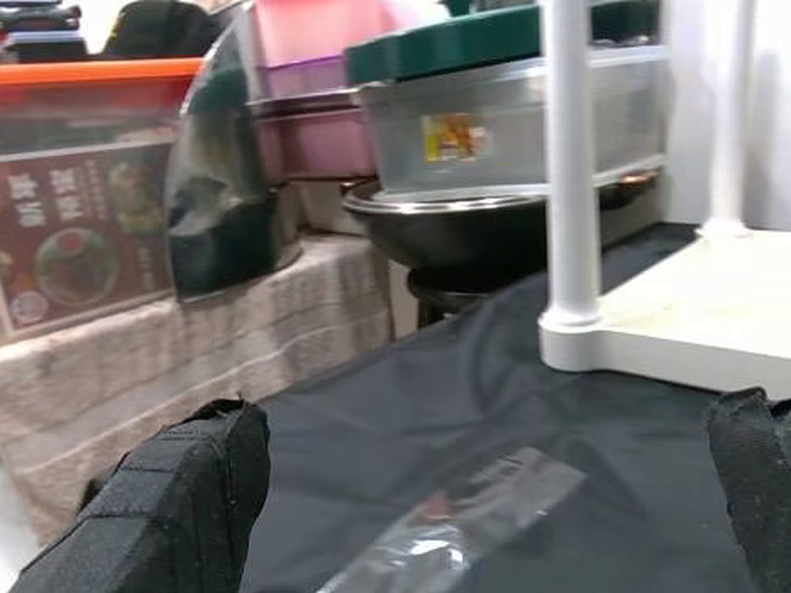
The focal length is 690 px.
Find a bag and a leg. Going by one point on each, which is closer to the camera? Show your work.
Bag: pixel (429, 554), depth: about 33.4 cm
Leg: pixel (569, 133), depth: about 47.0 cm
Depths: 33.4 < 47.0
Closer to the camera: bag
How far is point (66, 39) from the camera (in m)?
0.774
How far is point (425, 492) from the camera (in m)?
0.388
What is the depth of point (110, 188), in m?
0.776
